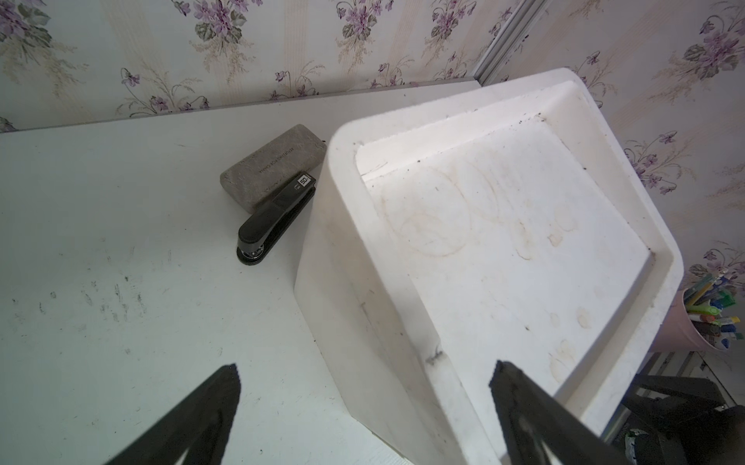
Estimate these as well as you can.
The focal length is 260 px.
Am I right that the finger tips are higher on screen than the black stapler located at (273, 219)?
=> no
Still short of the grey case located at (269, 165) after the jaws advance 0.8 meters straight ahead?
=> no
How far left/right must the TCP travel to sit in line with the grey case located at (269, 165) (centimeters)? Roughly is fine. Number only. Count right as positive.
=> -15
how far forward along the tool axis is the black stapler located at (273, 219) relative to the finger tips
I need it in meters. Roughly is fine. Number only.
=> 0.24
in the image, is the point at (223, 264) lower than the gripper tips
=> no
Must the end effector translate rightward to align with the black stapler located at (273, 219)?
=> no
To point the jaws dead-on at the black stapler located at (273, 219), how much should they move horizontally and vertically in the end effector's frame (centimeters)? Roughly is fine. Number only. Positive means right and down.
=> (-12, 5)
